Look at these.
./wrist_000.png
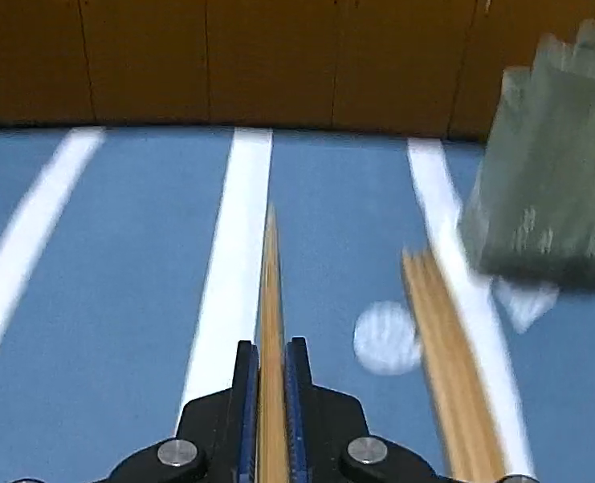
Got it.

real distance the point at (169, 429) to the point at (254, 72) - 1.32 metres
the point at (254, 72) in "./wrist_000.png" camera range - 1.38 metres
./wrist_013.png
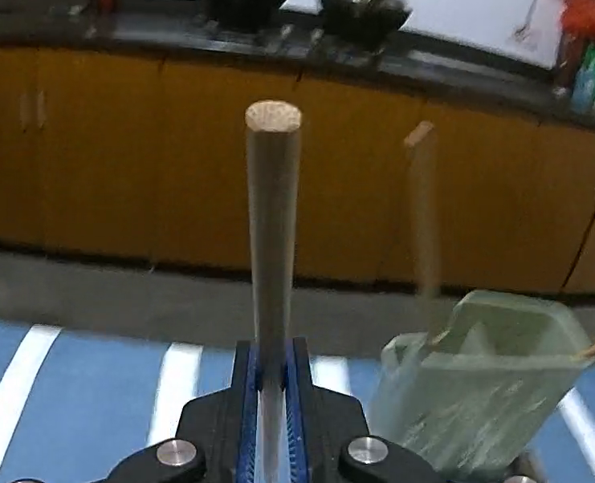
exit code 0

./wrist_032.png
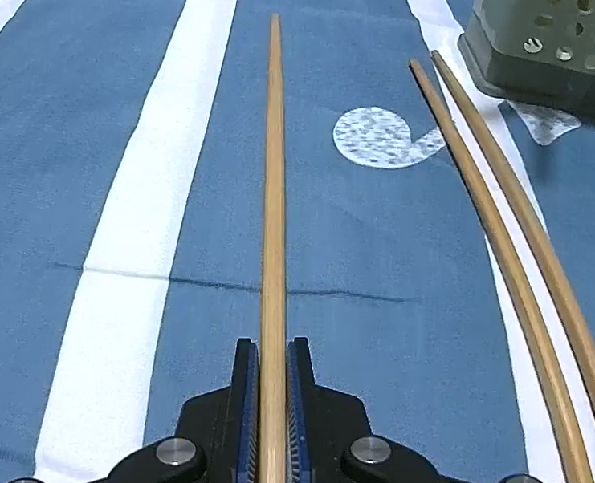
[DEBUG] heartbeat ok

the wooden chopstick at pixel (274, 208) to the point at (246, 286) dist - 0.03 metres
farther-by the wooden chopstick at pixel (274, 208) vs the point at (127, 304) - 0.02 metres
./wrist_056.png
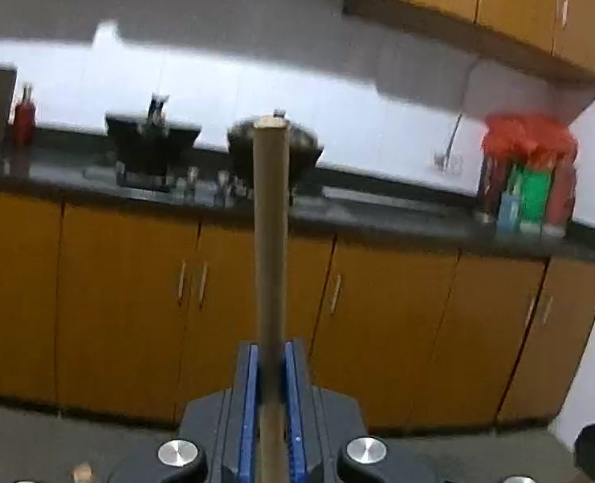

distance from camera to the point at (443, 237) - 1.47 metres
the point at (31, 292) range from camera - 1.25 metres
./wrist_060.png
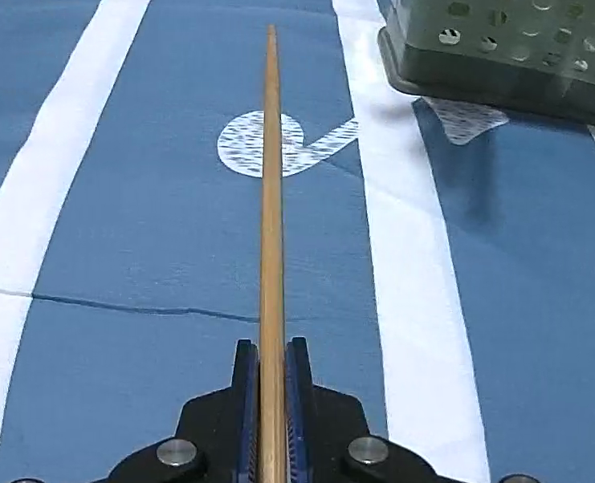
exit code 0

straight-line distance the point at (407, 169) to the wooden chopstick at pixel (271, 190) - 0.06 metres
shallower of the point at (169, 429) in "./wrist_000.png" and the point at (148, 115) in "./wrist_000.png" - the point at (169, 429) in "./wrist_000.png"
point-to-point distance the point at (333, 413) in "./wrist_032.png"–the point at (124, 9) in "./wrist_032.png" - 0.24 metres
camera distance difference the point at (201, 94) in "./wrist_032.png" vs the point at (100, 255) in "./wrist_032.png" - 0.05 metres
